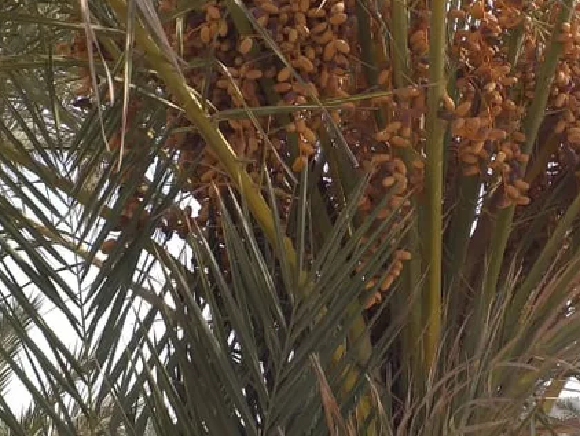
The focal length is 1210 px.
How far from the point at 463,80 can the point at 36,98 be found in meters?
0.88

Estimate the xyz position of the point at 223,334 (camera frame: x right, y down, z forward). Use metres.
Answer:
(-0.11, 0.19, 1.97)

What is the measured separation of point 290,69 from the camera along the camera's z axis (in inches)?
72.3

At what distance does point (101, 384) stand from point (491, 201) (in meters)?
0.80

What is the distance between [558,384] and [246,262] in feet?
2.06

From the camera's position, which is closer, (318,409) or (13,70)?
(318,409)

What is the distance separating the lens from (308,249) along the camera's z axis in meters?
2.15

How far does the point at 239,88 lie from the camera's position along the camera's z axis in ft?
6.69

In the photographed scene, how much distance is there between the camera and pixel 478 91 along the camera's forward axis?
217 centimetres

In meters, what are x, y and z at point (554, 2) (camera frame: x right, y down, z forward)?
(0.50, -0.41, 2.25)

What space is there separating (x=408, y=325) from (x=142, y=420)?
0.55 m

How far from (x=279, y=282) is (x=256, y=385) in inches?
11.5

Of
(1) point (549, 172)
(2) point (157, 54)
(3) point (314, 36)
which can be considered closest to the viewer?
(2) point (157, 54)

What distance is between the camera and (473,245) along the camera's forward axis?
2.37m

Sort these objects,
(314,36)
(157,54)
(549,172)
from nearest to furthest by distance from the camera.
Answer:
(157,54) → (314,36) → (549,172)

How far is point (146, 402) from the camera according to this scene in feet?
6.18

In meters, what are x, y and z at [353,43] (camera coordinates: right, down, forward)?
(0.12, -0.32, 2.20)

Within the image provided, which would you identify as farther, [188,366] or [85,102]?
[85,102]

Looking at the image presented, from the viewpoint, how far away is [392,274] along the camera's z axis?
1.95m

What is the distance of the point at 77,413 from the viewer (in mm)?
2231

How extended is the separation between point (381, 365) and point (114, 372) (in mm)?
526

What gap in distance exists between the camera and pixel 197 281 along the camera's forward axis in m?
2.11

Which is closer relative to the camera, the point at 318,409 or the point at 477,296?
the point at 318,409
